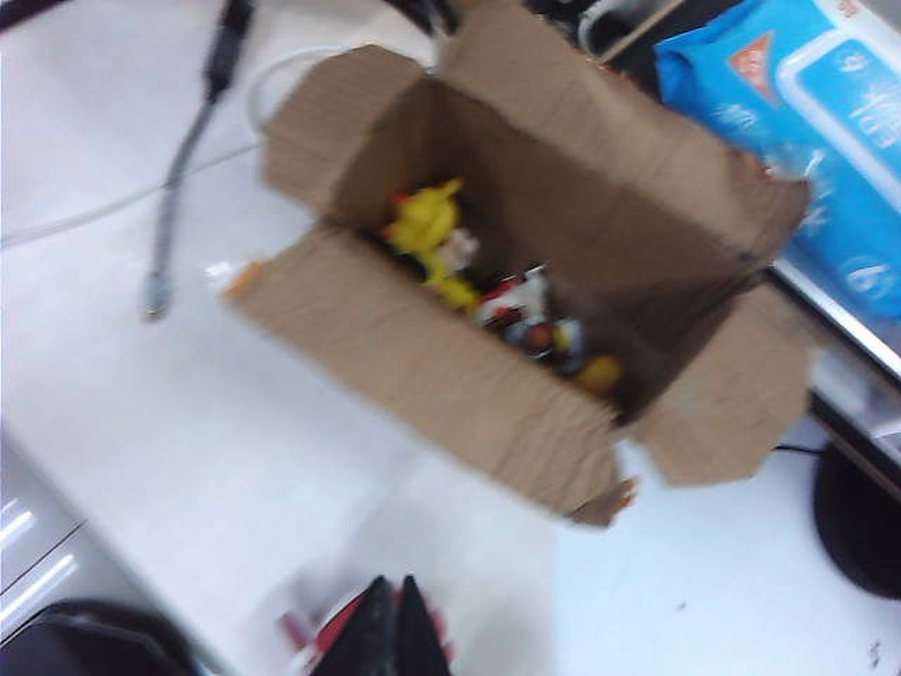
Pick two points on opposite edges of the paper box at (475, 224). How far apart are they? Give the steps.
Physical span ≈ 29.7 cm
Edges: (284, 104), (790, 422)
Apparent span = √((790 − 284)² + (422 − 104)²) = 598 px
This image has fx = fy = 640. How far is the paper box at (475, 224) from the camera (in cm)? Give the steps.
Distance from the camera = focal length × physical span ÷ apparent span = 640 × 29.7 ÷ 598 = 31.8 cm
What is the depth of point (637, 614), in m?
0.40
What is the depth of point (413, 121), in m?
0.35
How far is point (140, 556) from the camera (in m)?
0.37
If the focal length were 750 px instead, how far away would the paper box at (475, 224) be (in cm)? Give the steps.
Distance from the camera = focal length × physical span ÷ apparent span = 750 × 29.7 ÷ 598 = 37.2 cm
